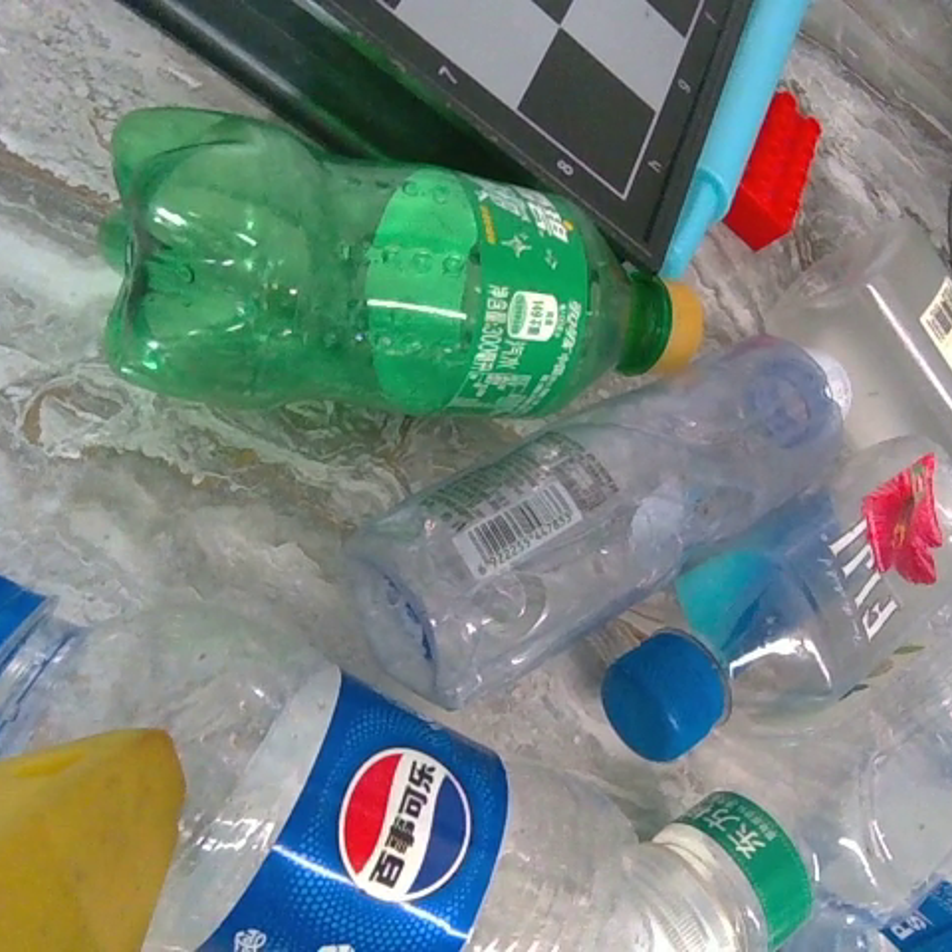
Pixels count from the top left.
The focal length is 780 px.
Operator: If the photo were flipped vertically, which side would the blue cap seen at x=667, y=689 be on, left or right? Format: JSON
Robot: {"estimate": "right"}
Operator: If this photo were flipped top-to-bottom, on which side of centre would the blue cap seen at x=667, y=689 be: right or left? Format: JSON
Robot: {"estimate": "right"}
